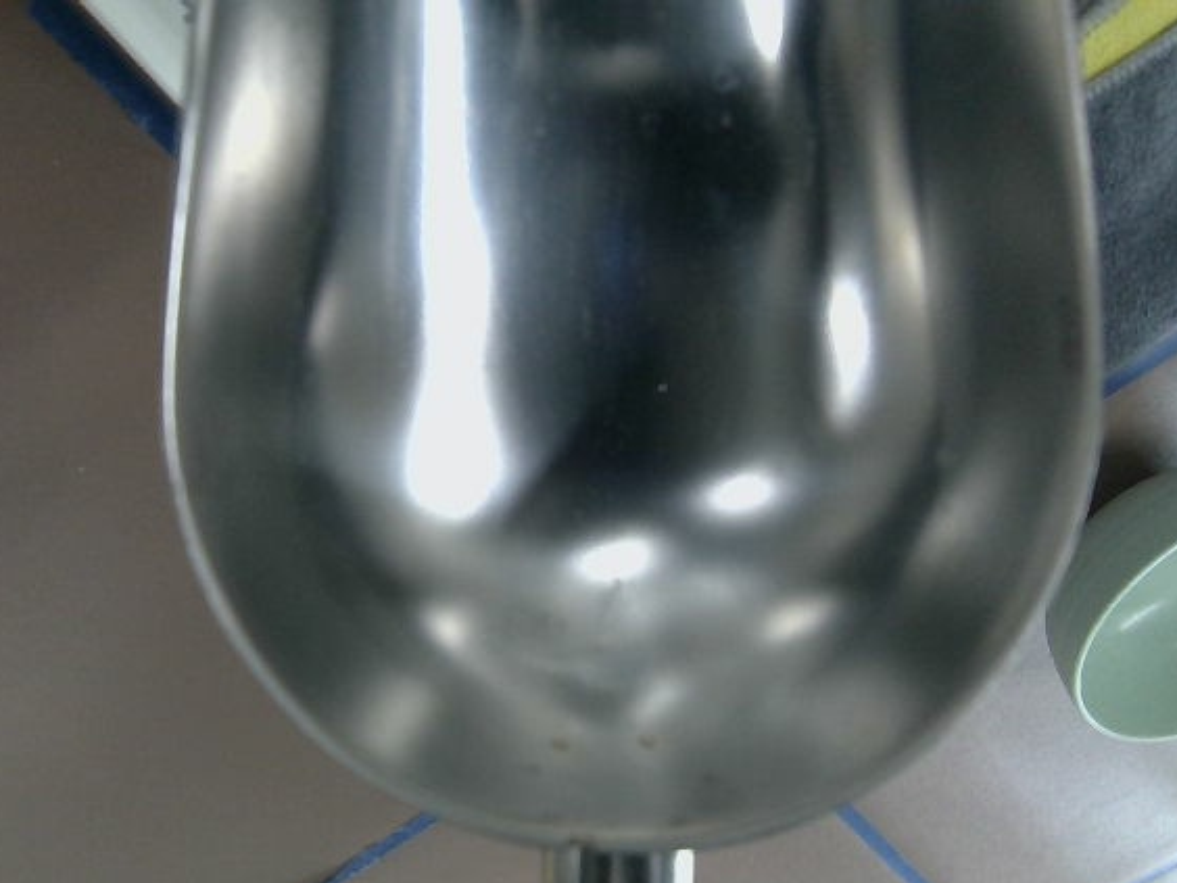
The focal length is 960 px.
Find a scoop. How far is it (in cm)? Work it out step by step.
Pixel: (633, 349)
Opposite edges: (178, 500), (1084, 500)
Size in pixels = 1084 - 178 = 906 px
Actual size ≈ 13.0 cm
Depth = focal length · actual size / size in pixels = 960 · 13.0 / 906 = 13.8 cm
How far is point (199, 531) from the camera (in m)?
0.132
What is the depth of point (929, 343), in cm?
13.8
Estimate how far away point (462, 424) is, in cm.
13.2
